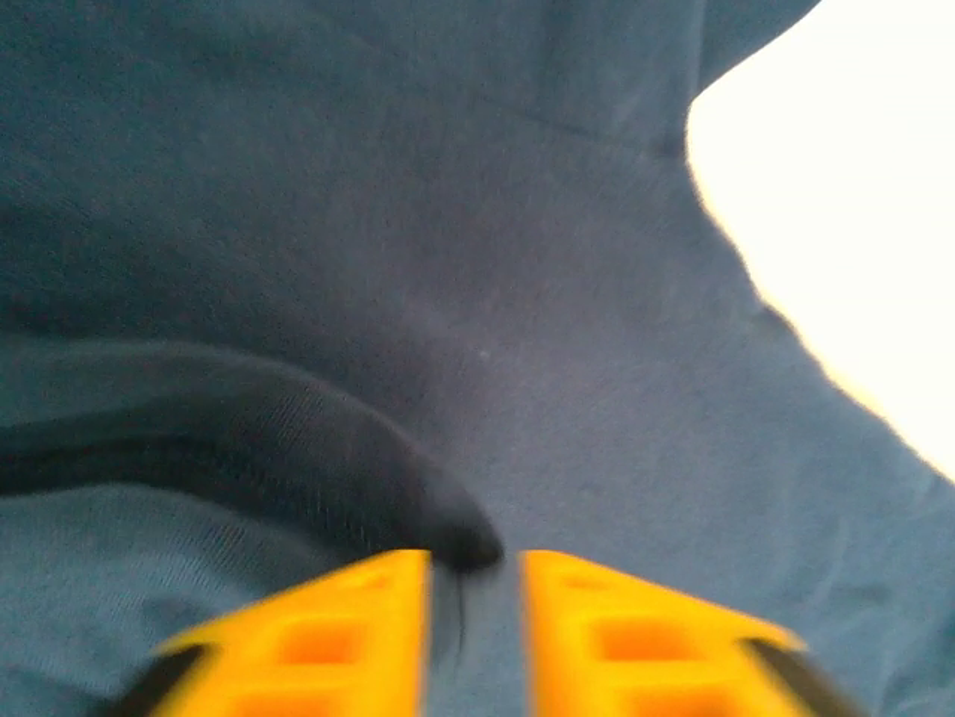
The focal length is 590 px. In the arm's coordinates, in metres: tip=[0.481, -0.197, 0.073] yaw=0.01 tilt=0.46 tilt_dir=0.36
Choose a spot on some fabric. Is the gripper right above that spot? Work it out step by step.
Fabric: pixel (423, 202)
Going straight down, the gripper lands at: (388, 463)
Gap right in the image ≈ 0.010 m
Gap up in the image ≈ 0.057 m
Image right, in the arm's axes = (cos(yaw), sin(yaw)) = (cos(0.01), sin(0.01)) = (1.000, 0.010)
Image up, in the arm's axes = (-sin(yaw), cos(yaw)) = (-0.010, 1.000)
Move = gap right * image right + gap up * image up = 0.010 * (1.000, 0.010) + 0.057 * (-0.010, 1.000) = (0.009, 0.057) m
Target = tip + move = (0.481, -0.197) + (0.009, 0.057) = (0.490, -0.140) m
Distance to move = sqrt(0.009^2 + 0.057^2) = 0.058 m
Lined up (within 0.02 m)? 0.058 >= 0.02, so no
